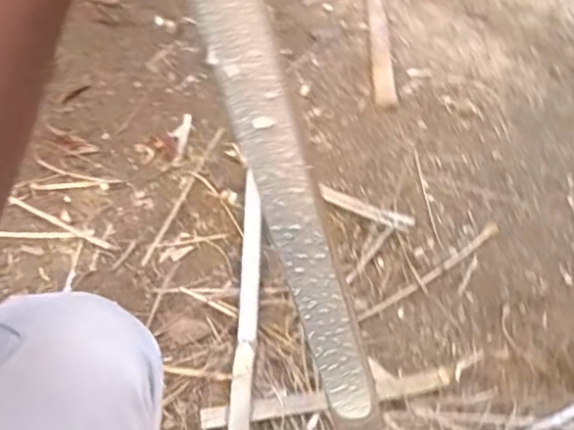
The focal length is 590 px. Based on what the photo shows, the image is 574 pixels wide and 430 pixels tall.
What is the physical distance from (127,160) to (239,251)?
0.275 metres

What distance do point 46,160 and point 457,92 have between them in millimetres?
774

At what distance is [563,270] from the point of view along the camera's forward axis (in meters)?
0.899

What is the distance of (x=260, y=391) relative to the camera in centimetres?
75.1

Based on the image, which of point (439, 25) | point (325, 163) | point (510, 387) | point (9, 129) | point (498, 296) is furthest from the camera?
point (439, 25)

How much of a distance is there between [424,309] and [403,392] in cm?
14.7

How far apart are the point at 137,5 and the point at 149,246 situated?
682 mm

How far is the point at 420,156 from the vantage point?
1.051 meters

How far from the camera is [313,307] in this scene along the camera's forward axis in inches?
11.47

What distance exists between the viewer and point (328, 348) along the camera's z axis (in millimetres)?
303

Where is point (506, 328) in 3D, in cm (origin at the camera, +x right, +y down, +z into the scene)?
(31.7, 16.4, 83.9)

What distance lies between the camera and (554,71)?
3.968ft

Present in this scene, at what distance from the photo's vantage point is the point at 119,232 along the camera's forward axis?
93.0 cm

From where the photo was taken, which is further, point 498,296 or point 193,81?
point 193,81

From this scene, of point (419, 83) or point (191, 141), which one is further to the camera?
point (419, 83)

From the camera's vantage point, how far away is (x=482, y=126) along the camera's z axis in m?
1.110

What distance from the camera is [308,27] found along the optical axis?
4.329ft

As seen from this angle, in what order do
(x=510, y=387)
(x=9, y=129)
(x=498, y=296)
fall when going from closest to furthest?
1. (x=9, y=129)
2. (x=510, y=387)
3. (x=498, y=296)

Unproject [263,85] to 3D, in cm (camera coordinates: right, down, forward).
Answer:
(-0.9, -5.2, 24.0)

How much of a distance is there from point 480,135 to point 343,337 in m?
0.889

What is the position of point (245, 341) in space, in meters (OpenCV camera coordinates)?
(-0.054, 0.164, 0.777)

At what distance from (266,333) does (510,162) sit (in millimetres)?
557
